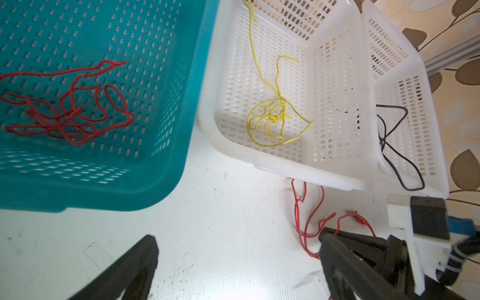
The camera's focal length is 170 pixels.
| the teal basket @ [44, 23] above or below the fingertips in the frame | above |
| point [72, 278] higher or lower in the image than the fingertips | lower |
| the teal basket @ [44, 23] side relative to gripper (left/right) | left |
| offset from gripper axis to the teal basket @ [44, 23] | 8.7 in to the left; 4.8 in up |
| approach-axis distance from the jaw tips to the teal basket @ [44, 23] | 6.8 in |
